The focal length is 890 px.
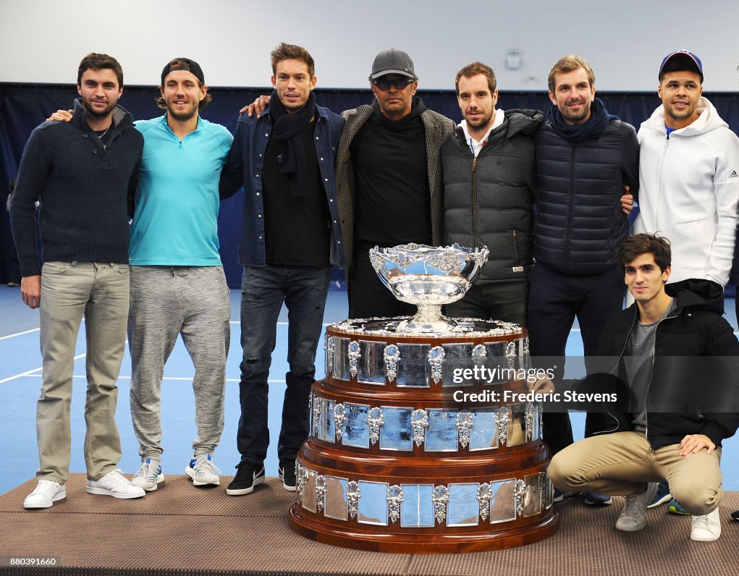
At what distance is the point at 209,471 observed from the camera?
4.20 meters

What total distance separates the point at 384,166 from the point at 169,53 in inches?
422

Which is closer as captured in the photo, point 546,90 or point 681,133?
point 681,133

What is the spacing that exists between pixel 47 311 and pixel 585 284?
238cm

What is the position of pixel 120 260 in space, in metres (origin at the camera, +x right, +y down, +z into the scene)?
(-1.12, -0.13, 3.98)

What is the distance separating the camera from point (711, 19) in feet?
42.9

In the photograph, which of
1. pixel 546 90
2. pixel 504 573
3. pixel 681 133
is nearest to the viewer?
pixel 504 573

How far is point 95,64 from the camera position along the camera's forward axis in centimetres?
393

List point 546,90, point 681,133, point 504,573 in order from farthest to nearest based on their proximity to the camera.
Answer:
point 546,90 > point 681,133 > point 504,573

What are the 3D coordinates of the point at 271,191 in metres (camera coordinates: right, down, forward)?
(-0.46, -0.45, 4.16)

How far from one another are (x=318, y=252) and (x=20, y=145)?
41.7ft

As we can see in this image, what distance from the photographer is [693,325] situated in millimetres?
3523

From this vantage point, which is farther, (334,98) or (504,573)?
(334,98)

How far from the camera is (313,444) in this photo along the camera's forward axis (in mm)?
3654

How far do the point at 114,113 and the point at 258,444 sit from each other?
1.67 metres

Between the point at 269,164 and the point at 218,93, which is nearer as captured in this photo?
the point at 269,164

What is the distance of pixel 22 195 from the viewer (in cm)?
391

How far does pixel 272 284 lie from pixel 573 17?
10.5 m

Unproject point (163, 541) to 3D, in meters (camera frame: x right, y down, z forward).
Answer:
(-0.80, 0.99, 3.47)

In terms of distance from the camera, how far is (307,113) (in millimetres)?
4172

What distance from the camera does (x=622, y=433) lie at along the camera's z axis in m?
3.59

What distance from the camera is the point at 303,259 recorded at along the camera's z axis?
13.5ft

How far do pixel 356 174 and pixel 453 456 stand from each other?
154 centimetres
